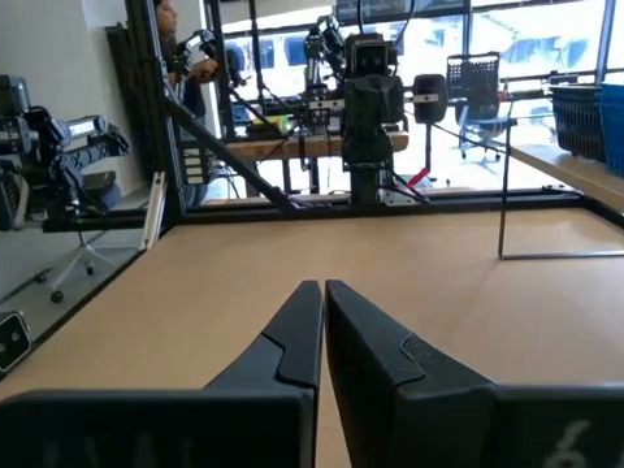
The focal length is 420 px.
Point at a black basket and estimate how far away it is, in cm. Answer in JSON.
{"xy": [576, 98], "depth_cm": 39.0}
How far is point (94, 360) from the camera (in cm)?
41.4
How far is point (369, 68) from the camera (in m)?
0.585
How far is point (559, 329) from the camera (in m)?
0.388
